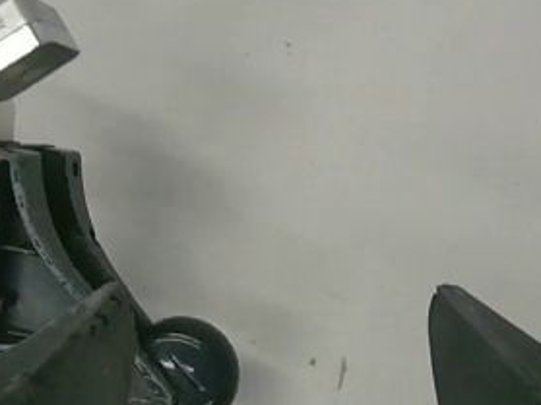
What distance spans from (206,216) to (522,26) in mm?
213

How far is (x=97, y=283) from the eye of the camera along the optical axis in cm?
32.8

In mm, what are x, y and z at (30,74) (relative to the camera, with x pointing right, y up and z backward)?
(-95, 51, -302)

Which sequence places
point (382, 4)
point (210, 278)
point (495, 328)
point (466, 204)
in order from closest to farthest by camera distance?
point (495, 328) < point (466, 204) < point (210, 278) < point (382, 4)

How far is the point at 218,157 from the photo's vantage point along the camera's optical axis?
1.499 feet

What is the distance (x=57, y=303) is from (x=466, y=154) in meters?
0.229

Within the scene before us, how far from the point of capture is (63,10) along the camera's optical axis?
569 mm

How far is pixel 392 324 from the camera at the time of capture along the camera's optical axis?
373 mm

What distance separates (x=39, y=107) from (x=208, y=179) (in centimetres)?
15.3

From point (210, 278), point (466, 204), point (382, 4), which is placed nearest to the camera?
point (466, 204)

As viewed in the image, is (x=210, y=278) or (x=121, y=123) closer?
(x=210, y=278)

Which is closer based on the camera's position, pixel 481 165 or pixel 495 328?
pixel 495 328

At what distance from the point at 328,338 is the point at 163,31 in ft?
0.840

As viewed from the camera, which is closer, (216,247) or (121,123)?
(216,247)

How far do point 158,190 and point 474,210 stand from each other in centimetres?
18.8

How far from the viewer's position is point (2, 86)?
0.972 ft

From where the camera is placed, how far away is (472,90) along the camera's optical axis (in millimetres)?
422

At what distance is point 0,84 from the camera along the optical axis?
0.294m

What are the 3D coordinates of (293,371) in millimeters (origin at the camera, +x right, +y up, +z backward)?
(12, -85, -379)

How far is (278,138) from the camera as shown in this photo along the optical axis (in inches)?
17.69

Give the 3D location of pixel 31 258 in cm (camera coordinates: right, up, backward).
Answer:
(-9.1, -2.2, -29.1)

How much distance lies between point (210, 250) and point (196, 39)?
0.526ft

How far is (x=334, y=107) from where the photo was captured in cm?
44.7
